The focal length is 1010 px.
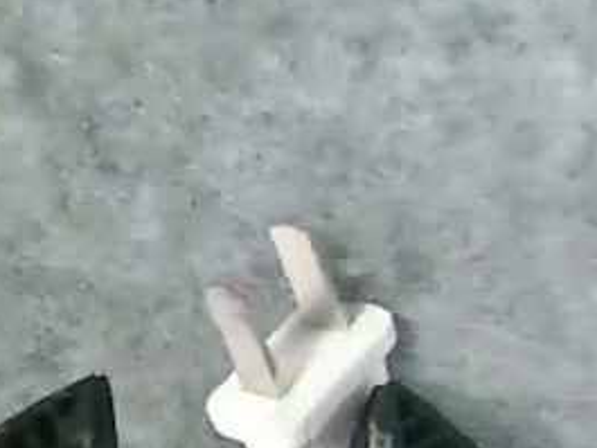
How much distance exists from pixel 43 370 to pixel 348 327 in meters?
0.050

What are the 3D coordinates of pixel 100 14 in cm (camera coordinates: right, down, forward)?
(-2.5, -2.7, 12.8)

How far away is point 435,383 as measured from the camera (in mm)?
133

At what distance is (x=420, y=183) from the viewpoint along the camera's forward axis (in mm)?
124

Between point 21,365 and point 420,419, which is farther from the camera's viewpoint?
point 21,365

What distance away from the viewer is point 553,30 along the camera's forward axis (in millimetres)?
114

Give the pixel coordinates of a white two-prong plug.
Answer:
[303,377]

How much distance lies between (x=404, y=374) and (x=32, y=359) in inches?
2.23

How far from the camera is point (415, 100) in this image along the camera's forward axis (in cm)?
12.1

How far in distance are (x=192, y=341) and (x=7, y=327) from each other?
30 millimetres

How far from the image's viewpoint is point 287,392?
0.417ft

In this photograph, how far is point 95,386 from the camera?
121 millimetres

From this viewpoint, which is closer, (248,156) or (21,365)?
(248,156)

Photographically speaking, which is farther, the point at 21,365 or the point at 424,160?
the point at 21,365

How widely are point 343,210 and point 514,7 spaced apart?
0.031m

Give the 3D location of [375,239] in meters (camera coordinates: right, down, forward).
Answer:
(0.009, 0.002, 0.129)

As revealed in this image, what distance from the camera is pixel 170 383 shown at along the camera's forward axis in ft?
0.476

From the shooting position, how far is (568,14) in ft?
0.371
